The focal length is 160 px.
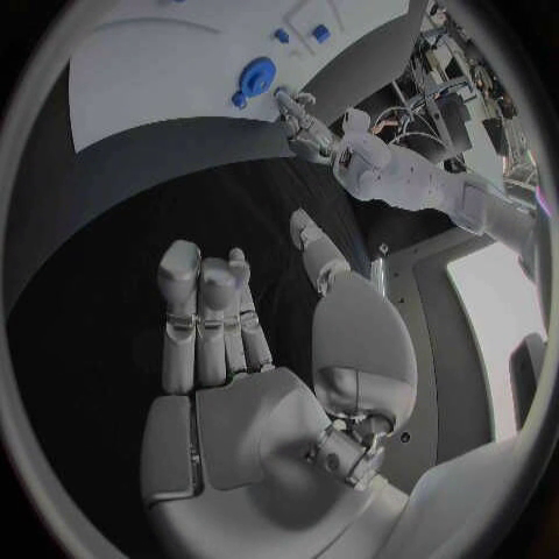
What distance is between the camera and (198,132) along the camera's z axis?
0.681 feet

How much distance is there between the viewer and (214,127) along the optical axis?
8.91 inches

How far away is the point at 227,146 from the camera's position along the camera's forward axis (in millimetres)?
313

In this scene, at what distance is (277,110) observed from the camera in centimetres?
28.6

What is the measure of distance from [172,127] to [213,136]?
103 mm

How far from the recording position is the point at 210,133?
231 millimetres

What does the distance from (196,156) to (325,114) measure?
0.494m

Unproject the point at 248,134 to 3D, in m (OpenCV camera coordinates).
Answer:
(-0.064, -0.285, 0.322)

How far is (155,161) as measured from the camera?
0.186 meters

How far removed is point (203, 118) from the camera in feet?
0.610

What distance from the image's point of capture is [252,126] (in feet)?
0.981

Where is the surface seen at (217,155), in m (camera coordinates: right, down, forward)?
(-0.137, -0.237, 0.317)

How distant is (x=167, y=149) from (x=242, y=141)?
20.9cm

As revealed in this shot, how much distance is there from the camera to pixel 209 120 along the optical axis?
19.9 centimetres

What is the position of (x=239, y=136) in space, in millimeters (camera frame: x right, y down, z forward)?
(-84, -268, 307)
